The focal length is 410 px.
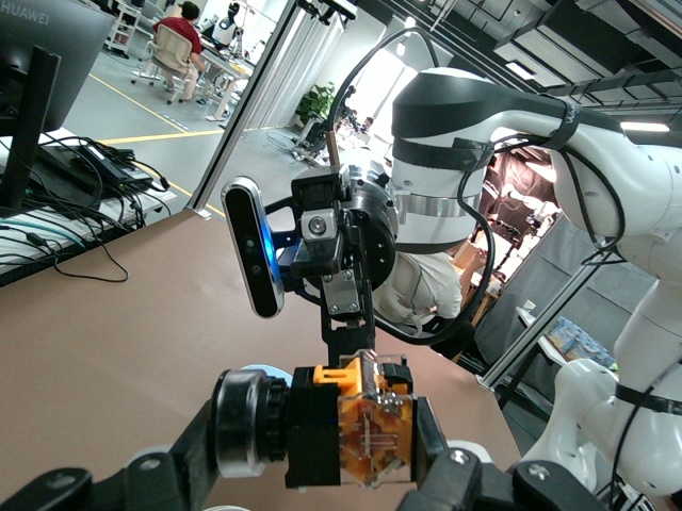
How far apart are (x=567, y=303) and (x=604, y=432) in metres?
0.751

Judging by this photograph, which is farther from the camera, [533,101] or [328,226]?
[533,101]

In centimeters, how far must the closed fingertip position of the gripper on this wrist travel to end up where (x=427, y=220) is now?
32.0

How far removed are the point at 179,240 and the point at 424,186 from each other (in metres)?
0.923

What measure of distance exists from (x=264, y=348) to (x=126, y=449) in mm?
402

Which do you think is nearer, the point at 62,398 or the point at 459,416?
the point at 62,398

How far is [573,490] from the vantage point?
0.096m

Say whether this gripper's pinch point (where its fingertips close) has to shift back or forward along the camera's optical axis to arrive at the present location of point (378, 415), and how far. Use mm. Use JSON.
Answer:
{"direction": "back", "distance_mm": 31}

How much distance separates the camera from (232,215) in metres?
0.283

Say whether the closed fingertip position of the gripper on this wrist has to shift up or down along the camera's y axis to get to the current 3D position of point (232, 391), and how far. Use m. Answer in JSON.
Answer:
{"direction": "up", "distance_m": 0.018}

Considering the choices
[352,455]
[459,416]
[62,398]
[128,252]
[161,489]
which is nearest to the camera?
[161,489]

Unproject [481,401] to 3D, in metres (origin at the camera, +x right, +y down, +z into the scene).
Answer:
(0.447, 0.464, 1.344)

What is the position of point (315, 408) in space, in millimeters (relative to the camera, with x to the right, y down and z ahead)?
(-9, 48, 133)

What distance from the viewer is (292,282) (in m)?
0.353

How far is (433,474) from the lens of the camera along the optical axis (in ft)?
0.342

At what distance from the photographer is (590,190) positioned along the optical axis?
489mm

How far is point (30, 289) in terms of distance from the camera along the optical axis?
729mm

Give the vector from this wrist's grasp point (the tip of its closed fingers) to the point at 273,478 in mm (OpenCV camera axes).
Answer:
(-105, 294, 505)

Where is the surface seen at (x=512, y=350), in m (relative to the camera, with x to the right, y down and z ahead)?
(0.599, 0.325, 1.470)

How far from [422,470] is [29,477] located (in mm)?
574

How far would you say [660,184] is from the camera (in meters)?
0.483

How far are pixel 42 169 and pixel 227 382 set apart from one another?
1150 millimetres

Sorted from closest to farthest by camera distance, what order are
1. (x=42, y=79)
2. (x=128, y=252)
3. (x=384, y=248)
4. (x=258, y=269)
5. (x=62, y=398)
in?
(x=258, y=269) < (x=384, y=248) < (x=62, y=398) < (x=42, y=79) < (x=128, y=252)

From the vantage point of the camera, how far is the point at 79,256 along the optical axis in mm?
876

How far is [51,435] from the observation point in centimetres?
54.0

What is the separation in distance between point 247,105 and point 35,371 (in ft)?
3.088

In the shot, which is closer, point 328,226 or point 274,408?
point 274,408
